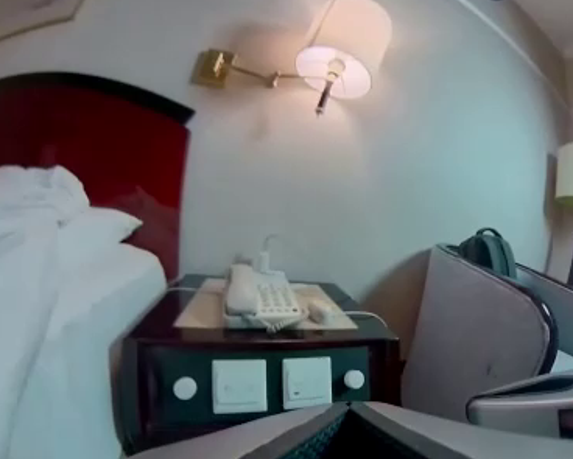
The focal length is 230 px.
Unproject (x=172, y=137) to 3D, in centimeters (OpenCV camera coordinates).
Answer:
(-36.0, -29.1, 73.9)

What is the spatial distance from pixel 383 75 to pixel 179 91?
74.2 cm

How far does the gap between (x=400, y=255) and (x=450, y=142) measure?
0.592 meters

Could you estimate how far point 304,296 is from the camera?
63.4 cm

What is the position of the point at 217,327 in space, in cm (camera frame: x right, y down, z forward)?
(-12.9, 16.8, 40.0)

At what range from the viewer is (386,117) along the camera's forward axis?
2.818 ft

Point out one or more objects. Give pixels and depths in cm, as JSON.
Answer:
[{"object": "nightstand", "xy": [262, 372], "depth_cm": 34.6}]

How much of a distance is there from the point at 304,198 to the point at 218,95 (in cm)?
44.7

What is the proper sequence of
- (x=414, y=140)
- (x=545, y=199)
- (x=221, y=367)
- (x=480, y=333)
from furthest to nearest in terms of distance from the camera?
(x=545, y=199) > (x=414, y=140) > (x=480, y=333) > (x=221, y=367)

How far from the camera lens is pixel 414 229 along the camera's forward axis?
0.898 m

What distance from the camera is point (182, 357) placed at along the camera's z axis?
1.118 ft

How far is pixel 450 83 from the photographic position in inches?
35.50

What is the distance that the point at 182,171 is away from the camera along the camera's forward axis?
75.7 cm

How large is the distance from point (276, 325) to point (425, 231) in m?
0.825

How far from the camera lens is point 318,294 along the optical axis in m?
0.664

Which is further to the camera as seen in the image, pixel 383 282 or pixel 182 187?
pixel 383 282

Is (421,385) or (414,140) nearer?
(421,385)

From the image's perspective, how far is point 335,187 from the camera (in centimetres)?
84.0
